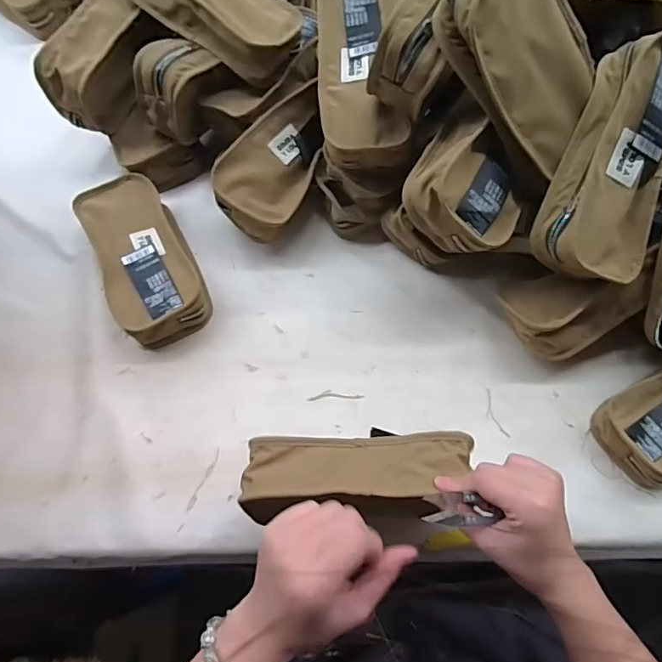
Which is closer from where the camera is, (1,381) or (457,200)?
(457,200)

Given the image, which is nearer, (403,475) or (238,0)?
(403,475)

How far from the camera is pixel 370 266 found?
54.8cm

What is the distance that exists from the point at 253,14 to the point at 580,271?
16.78 inches

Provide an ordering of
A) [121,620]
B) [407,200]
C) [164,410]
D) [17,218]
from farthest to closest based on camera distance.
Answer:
[121,620]
[17,218]
[164,410]
[407,200]

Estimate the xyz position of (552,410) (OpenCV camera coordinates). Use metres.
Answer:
(0.221, 0.080, 0.461)

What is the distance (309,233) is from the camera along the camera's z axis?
578mm

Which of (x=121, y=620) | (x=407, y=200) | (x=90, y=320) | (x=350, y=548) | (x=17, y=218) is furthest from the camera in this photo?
(x=121, y=620)

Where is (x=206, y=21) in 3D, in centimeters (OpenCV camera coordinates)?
(-12.6, -31.9, 52.6)

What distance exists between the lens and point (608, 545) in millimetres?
424

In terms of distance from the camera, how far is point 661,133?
373mm

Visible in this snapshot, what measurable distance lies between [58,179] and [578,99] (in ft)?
2.003

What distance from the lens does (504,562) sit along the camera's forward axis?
0.327 meters

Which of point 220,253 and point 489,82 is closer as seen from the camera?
point 489,82

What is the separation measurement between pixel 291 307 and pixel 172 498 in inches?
8.83

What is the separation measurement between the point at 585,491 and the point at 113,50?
2.164 feet

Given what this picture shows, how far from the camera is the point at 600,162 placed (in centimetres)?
37.1

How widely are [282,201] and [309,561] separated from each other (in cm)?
36.9

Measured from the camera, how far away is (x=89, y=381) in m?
0.531

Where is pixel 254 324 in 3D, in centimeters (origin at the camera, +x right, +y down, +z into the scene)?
(-8.0, -0.6, 53.2)

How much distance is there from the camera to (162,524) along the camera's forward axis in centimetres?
45.6

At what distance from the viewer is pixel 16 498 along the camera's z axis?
48.4cm

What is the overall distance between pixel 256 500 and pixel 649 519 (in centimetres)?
35.3
